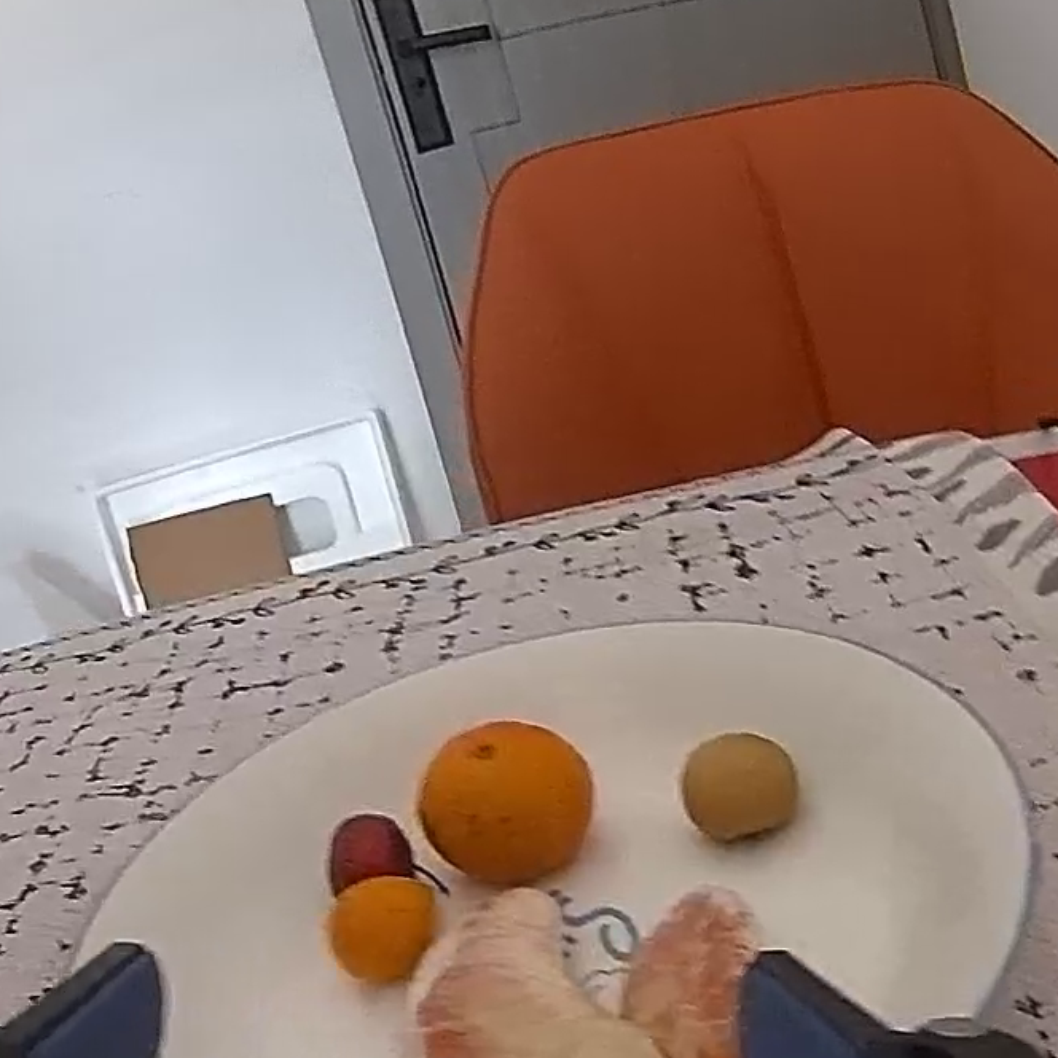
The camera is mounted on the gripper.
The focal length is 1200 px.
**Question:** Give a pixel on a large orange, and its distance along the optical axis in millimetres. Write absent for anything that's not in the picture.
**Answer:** 507,802, 275 mm

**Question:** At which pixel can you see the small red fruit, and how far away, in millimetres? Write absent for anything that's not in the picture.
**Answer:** 372,853, 286 mm

